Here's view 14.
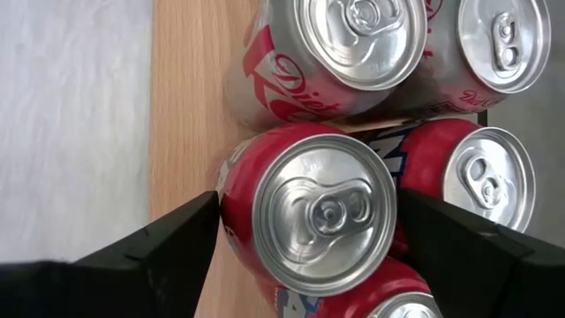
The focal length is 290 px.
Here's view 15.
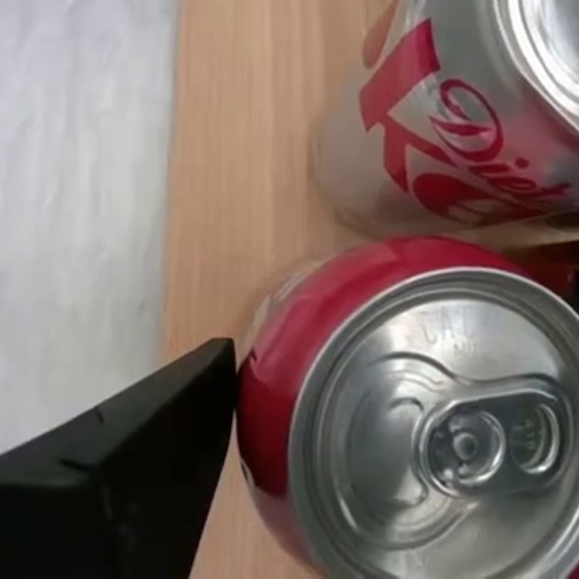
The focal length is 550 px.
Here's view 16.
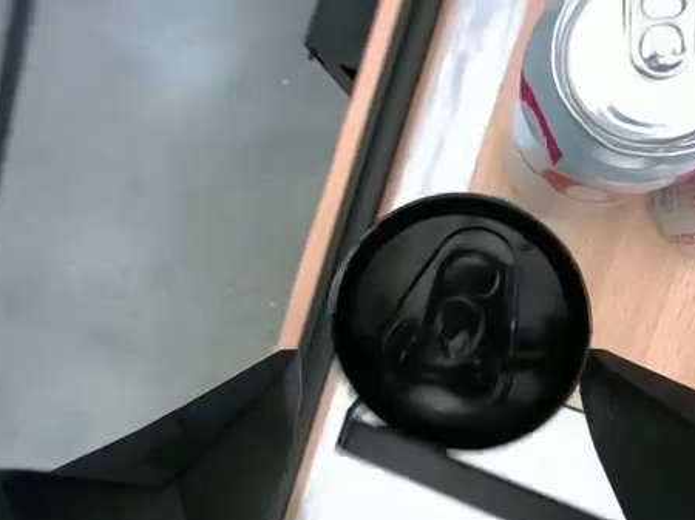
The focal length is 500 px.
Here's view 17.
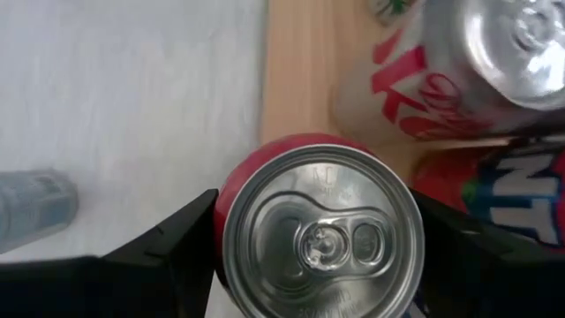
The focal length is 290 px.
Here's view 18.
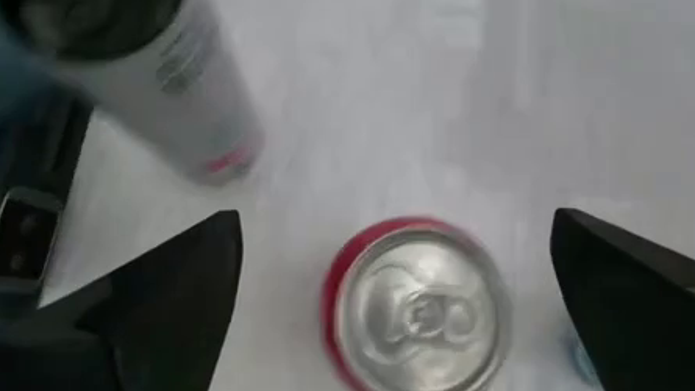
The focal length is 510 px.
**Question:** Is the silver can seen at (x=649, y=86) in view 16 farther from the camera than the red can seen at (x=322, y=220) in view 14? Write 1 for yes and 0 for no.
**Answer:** 1

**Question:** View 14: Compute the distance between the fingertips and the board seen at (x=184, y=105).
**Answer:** 136 mm

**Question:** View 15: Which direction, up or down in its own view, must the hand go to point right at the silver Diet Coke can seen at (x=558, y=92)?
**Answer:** up

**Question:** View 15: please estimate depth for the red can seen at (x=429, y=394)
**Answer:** 83 mm

